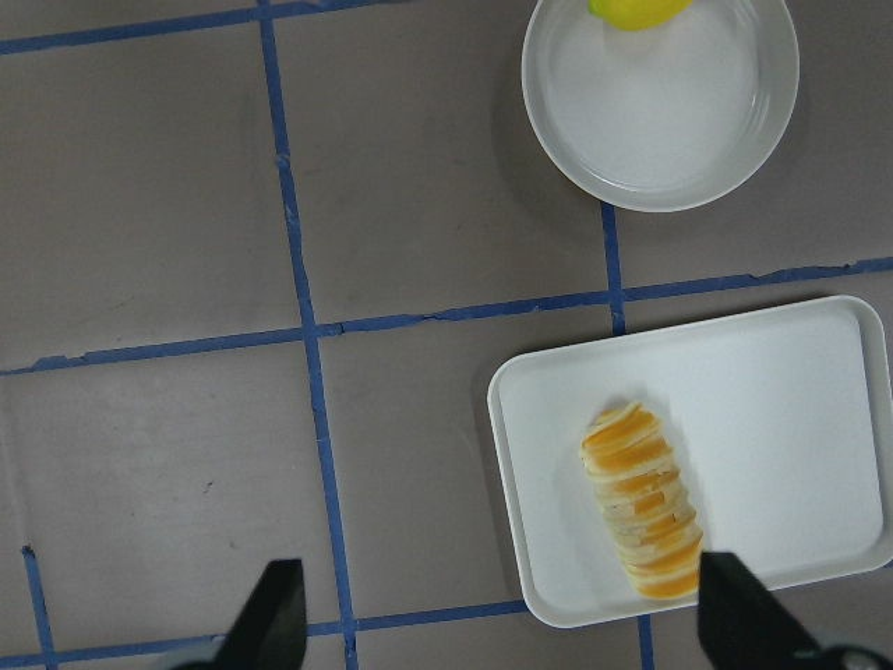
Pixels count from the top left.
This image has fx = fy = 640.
Question: Quick one: fingertip distance to the bread? Tell me briefly.
Answer: Something like 13.5 inches.

Question: What's the sideways correction so the jaws line up with the plate at column 659, row 119? Tell me briefly.
Answer: For the plate at column 659, row 119: 5.6 inches right.

Question: How far should the end effector advance along its axis to be level with the plate at column 659, row 119? Tell me briefly.
Answer: Something like 13.3 inches.

